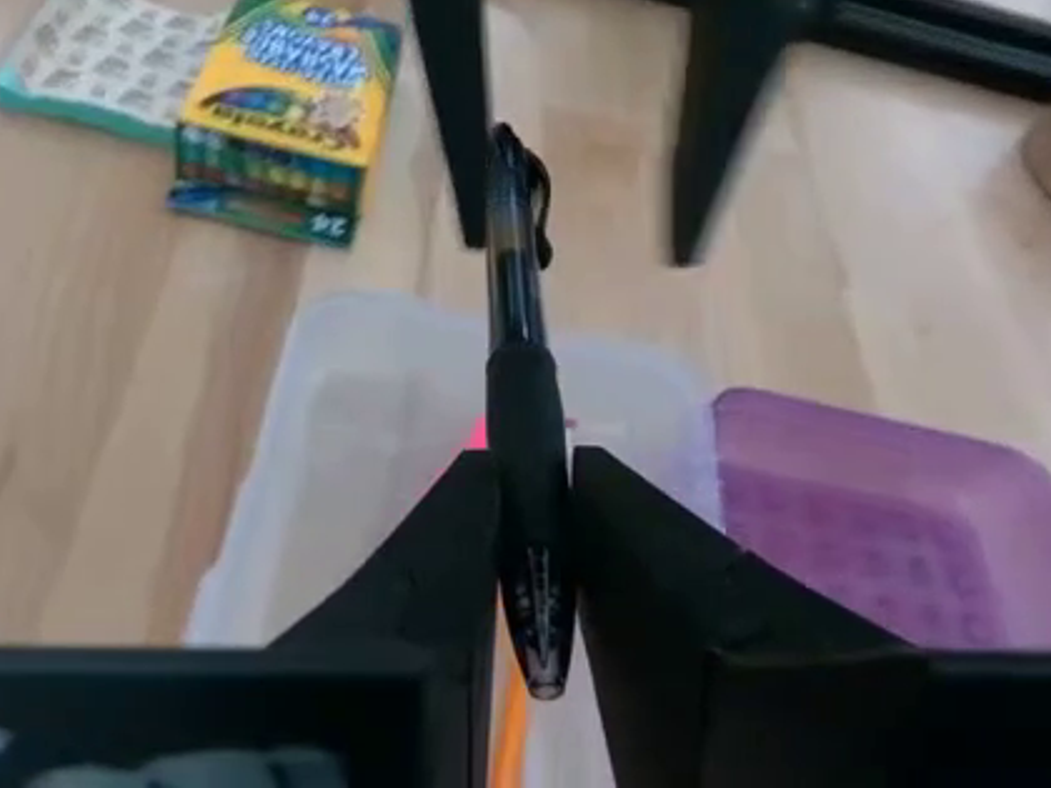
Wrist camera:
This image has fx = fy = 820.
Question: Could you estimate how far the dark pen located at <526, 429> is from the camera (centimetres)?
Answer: 10.6 centimetres

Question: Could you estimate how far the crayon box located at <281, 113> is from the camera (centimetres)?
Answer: 30.6 centimetres

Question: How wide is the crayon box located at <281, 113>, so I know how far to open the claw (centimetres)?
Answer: 7.2 centimetres

